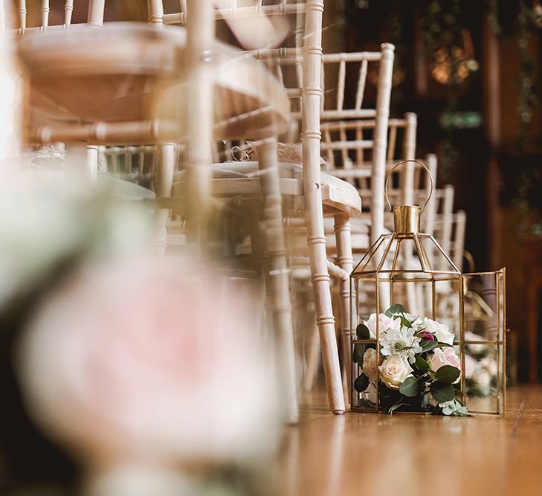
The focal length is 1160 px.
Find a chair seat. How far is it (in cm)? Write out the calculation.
Pixel: (141, 87)
Edges: (27, 76), (288, 102)
Size in pixels = √((288 − 27)² + (102 − 76)²) = 262 px
True size ≈ 36.1 cm
Distance = focal length × true size / size in pixels = 1160 × 36.1 / 262 = 159.8 cm
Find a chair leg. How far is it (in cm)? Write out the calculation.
Pixel: (279, 275)
Edges: (266, 141), (293, 420)
Size in pixels = √((293 − 266)² + (420 − 141)²) = 280 px
True size ≈ 34.8 cm
Distance = focal length × true size / size in pixels = 1160 × 34.8 / 280 = 144.2 cm
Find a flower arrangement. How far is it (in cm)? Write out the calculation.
Pixel: (408, 364)
Edges: (360, 323), (466, 416)
Size in pixels = √((466 − 360)² + (416 − 323)²) = 141 px
True size ≈ 29.2 cm
Distance = focal length × true size / size in pixels = 1160 × 29.2 / 141 = 240.2 cm
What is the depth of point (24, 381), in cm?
123.1
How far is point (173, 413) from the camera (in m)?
1.239
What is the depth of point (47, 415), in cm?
122.7
